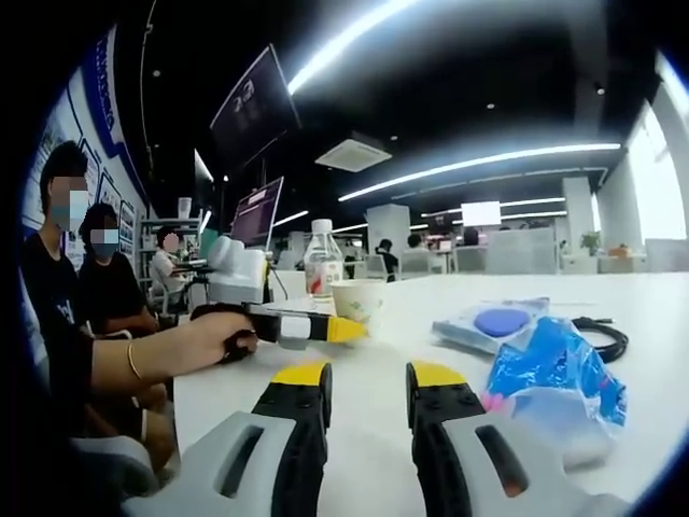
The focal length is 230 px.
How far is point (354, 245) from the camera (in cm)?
551.3
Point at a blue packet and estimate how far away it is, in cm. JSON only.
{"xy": [542, 376], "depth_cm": 9.3}
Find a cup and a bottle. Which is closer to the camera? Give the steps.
Cup: pixel (360, 296), depth ≈ 26.9 cm
Bottle: pixel (324, 263), depth ≈ 32.8 cm
Depths: 26.9 < 32.8
Closer: cup
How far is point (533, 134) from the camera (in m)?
2.423
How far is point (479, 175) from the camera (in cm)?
429.6
